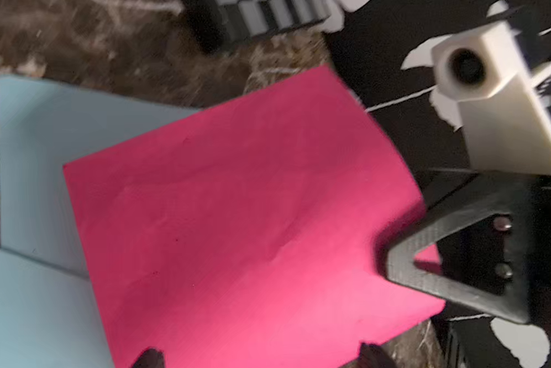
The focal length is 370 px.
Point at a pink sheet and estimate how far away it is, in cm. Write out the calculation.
Pixel: (238, 213)
Opposite edges: (102, 318), (419, 195)
Apparent size = sqrt((419 - 102)**2 + (318 - 195)**2) = 340 px
Physical size ~ 13.9 cm
Depth = focal length * physical size / apparent size = 370 * 13.9 / 340 = 15.1 cm
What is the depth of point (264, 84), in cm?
41.4
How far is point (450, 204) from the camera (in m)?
0.165
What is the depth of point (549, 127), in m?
0.158
